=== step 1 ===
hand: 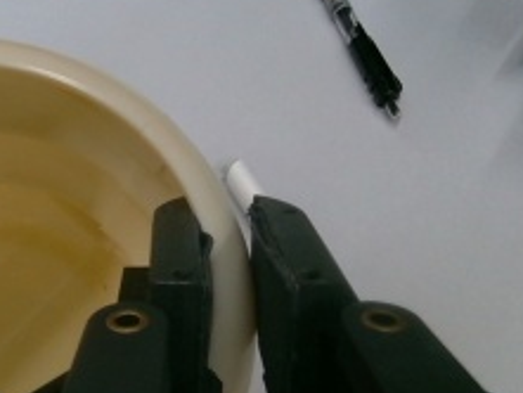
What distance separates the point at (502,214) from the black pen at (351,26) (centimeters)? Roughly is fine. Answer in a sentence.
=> The actual distance between the point at (502,214) and the black pen at (351,26) is close to 13 cm.
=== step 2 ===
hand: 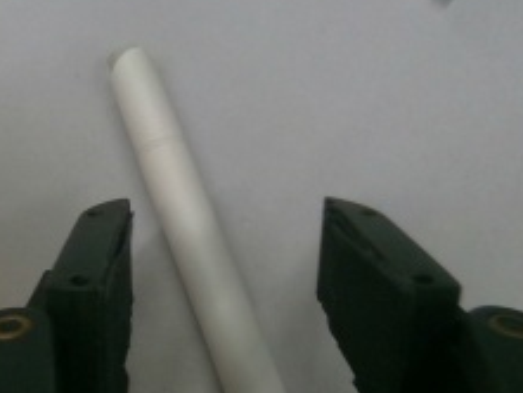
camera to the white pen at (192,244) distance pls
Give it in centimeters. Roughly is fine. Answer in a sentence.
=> Looking through the camera, the white pen at (192,244) is about 12 cm away.
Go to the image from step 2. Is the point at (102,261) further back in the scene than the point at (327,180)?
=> No.
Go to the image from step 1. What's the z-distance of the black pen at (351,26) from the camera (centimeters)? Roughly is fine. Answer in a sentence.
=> In camera coordinates, the black pen at (351,26) has a depth of 30 cm.
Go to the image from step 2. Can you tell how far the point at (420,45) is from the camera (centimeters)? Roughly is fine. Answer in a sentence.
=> The distance from the camera to the point at (420,45) comes out to 15 cm.
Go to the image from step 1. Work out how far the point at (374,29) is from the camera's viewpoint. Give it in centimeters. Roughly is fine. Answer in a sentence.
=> Measured from the camera, the point at (374,29) is 32 cm away.
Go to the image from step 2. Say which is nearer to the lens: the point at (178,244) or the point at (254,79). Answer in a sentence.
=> Looking at the point at (178,244) and the point at (254,79), the camera sits closer to the point at (178,244).
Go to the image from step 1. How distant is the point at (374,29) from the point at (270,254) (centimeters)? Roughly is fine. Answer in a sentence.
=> The segment joining the point at (270,254) and the point at (374,29) has a length of 26 cm.
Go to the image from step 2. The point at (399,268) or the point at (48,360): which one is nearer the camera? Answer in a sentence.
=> Of the point at (399,268) and the point at (48,360), the camera is closer to the point at (48,360).
